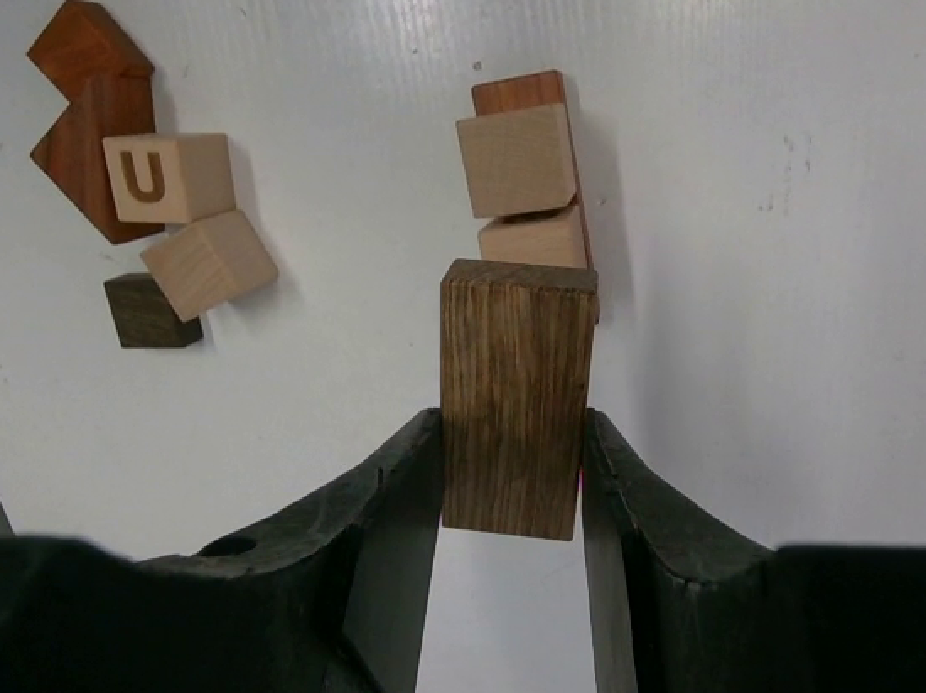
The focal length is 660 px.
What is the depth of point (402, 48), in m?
0.232
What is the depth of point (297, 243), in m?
0.264
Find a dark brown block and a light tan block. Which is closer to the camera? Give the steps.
Dark brown block: at (516, 322), depth ≈ 12.4 cm
Light tan block: at (216, 260), depth ≈ 24.0 cm
Depths: 12.4 < 24.0
Closer: dark brown block
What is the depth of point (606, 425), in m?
0.130
